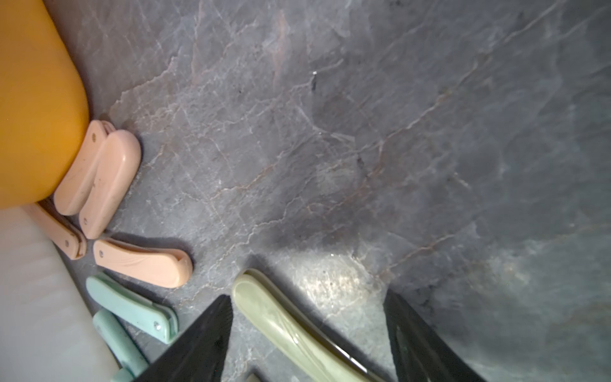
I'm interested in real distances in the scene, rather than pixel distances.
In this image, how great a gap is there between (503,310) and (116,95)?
0.219 meters

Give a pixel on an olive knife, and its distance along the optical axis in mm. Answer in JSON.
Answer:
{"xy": [284, 330], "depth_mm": 109}

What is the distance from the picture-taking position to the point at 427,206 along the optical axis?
8.1 centimetres

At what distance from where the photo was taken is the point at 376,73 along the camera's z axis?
7.9 cm

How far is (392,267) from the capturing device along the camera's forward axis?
9.0cm

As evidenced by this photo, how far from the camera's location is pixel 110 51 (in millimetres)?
127

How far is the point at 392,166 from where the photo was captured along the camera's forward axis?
3.27 inches

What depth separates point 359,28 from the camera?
3.07 inches

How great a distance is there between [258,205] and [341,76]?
0.221 ft

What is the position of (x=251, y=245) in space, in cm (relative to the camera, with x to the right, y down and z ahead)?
(-2.9, 3.0, 11.6)

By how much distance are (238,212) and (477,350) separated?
0.119 meters

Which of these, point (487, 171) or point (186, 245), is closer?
point (487, 171)

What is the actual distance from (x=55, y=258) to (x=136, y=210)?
132 millimetres

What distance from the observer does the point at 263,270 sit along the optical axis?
0.381 feet

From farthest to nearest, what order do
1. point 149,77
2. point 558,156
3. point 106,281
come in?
point 106,281 → point 149,77 → point 558,156

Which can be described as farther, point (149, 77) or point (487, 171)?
point (149, 77)

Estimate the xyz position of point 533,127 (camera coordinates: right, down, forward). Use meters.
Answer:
(0.070, -0.017, 0.066)

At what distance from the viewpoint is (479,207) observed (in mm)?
75
